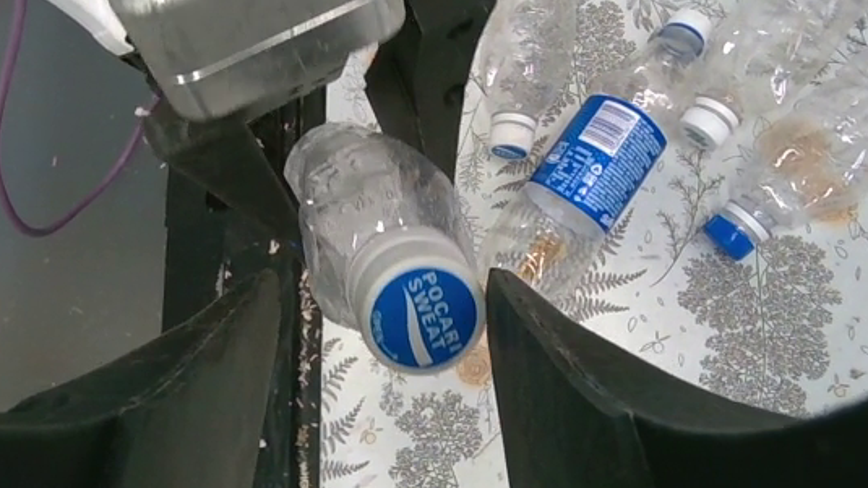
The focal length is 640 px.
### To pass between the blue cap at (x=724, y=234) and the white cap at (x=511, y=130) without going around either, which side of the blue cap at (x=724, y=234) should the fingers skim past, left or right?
left

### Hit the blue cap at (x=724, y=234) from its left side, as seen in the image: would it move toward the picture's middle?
no

